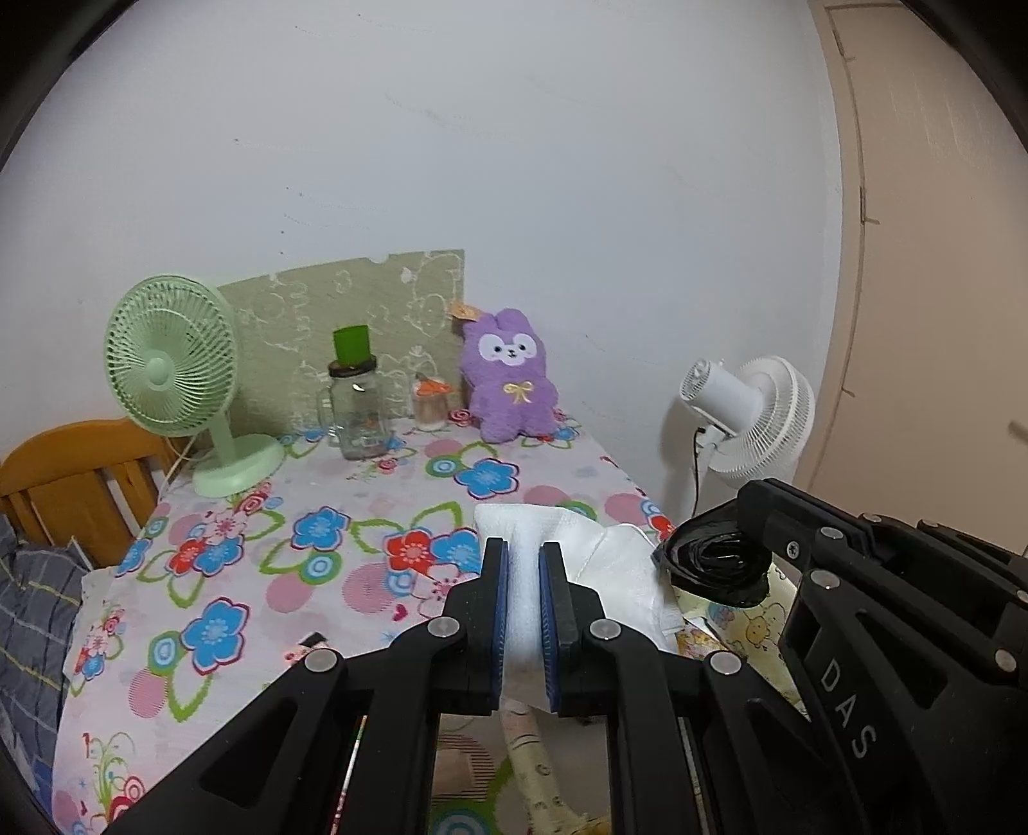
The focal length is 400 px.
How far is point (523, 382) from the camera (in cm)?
58.4
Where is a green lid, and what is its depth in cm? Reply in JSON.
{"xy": [351, 346], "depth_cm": 48.5}
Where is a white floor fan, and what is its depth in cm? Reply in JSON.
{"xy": [752, 418], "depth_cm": 67.1}
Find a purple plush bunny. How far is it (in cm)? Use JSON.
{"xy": [510, 379], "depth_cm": 58.0}
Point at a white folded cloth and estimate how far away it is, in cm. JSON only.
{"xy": [578, 566], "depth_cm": 13.3}
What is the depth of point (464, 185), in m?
0.533
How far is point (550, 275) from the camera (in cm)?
64.7
